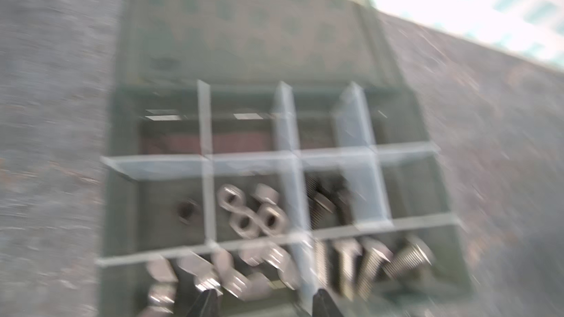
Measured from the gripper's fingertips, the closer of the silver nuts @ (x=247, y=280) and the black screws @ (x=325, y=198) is the silver nuts.
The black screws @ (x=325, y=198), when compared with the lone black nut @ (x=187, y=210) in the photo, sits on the right.
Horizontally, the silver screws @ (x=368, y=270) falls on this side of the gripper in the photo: right
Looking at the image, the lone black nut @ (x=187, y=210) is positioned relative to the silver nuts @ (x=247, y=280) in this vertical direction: up.
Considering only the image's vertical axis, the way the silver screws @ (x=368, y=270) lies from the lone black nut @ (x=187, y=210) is down.
